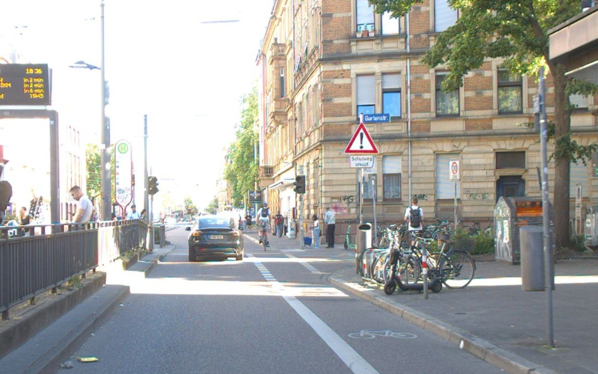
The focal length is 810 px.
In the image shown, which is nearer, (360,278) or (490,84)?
(360,278)

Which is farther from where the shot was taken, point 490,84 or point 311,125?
point 311,125

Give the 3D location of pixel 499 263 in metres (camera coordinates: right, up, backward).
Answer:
(5.61, -2.04, -23.32)

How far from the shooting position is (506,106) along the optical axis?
3842 cm

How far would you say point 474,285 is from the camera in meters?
16.1

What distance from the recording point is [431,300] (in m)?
13.6

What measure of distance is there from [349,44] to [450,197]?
329 inches

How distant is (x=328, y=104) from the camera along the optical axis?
3926 cm

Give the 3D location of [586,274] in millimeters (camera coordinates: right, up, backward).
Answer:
(6301, -1836, -18389)

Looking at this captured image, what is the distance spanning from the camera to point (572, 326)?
33.1 ft

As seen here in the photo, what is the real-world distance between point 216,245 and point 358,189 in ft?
47.5

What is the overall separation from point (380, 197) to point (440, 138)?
3754mm

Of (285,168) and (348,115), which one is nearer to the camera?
(348,115)

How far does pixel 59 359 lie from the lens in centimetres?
798

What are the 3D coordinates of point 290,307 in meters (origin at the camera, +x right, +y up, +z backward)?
(-0.14, -1.94, -13.71)

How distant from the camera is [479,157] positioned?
125 feet

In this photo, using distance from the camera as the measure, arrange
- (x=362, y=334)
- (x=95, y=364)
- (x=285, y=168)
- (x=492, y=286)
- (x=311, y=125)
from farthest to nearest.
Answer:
1. (x=285, y=168)
2. (x=311, y=125)
3. (x=492, y=286)
4. (x=362, y=334)
5. (x=95, y=364)

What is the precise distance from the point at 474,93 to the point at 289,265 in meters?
17.4

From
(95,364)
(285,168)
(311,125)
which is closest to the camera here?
(95,364)

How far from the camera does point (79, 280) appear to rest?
1267 centimetres

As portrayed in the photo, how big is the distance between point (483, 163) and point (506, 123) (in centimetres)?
198

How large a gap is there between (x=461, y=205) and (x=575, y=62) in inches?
1110

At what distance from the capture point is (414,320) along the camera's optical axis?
1223cm
